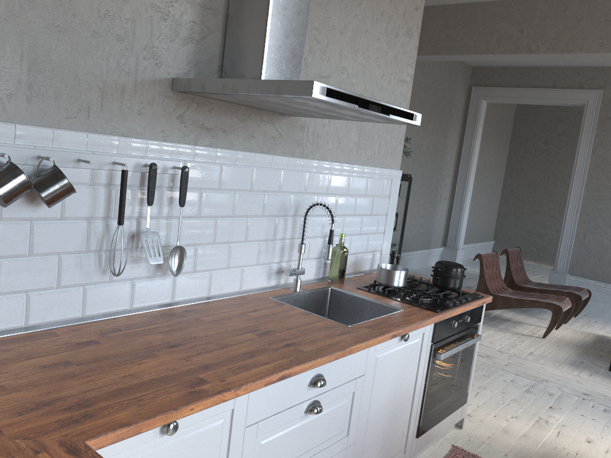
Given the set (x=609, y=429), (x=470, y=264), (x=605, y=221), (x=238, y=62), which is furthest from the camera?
(x=470, y=264)

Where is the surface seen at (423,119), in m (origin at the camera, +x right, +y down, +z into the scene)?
(1.38, -1.59, 7.68)

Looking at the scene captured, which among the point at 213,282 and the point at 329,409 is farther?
the point at 213,282

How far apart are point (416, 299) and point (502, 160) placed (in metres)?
8.43

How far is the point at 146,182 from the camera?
2.00 m

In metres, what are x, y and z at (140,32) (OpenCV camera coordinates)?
(-0.68, -0.71, 1.91)

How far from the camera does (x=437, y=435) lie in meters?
2.92

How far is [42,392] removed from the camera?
4.42 feet

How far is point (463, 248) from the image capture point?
903 cm

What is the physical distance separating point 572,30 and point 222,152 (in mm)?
4054

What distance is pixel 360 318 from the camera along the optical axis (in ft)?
8.97

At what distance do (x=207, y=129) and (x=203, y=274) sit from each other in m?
0.63

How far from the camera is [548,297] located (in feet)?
18.7

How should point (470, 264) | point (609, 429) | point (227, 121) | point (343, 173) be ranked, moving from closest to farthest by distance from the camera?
point (227, 121) → point (343, 173) → point (609, 429) → point (470, 264)

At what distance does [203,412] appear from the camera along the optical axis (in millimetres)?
1472

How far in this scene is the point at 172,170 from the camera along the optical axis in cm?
207

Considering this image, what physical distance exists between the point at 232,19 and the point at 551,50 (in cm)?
387

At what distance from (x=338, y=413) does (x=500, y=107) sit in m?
9.00

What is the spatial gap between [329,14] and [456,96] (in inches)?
241

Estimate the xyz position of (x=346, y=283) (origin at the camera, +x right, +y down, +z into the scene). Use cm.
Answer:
(10, 31, 297)

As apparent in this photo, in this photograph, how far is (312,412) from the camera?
1859mm

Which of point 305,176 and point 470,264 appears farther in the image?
point 470,264

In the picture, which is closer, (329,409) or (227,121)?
(329,409)
